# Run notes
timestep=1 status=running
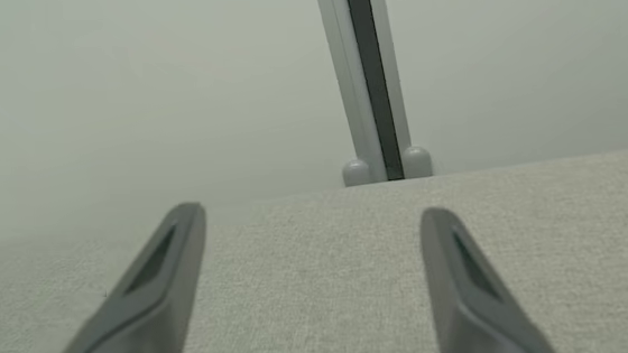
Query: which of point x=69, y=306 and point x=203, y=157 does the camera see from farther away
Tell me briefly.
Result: My answer is point x=203, y=157.
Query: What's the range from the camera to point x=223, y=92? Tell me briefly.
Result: It's about 769 mm away.
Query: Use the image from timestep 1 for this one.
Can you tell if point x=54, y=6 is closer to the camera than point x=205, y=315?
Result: No.
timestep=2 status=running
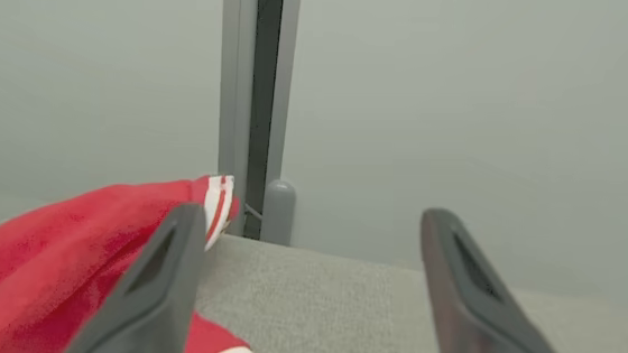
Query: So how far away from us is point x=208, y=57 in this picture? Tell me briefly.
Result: Point x=208, y=57 sits about 630 mm away.
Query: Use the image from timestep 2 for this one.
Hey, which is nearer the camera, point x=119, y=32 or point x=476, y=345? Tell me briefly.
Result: Looks like point x=476, y=345.
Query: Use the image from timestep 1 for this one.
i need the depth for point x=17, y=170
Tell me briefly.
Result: 868 mm.
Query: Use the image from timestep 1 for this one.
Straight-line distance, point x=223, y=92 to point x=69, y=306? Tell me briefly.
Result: Best guess: 442 mm.
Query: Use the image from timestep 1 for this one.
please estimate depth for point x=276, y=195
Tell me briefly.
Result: Roughly 815 mm from the viewpoint.
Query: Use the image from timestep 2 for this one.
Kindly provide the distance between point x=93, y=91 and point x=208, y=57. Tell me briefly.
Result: Estimated: 145 mm.
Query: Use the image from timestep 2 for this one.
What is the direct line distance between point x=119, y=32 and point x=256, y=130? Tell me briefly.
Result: approx 183 mm
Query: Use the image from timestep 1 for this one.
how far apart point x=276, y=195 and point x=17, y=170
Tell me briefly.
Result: Roughly 414 mm.
